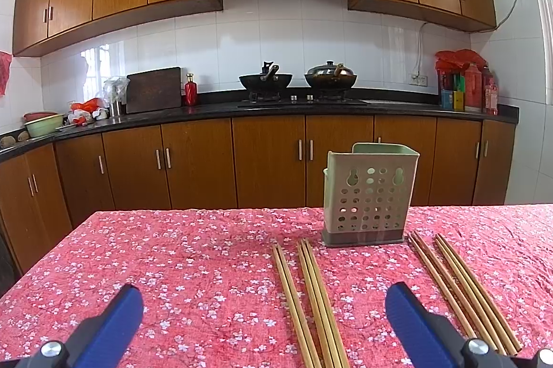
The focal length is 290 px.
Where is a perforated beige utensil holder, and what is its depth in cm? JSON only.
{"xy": [368, 182], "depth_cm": 39.0}
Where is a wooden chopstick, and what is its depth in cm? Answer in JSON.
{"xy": [313, 261], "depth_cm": 39.0}
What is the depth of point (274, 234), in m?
0.477
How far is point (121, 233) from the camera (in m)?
0.490
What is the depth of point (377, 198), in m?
0.402
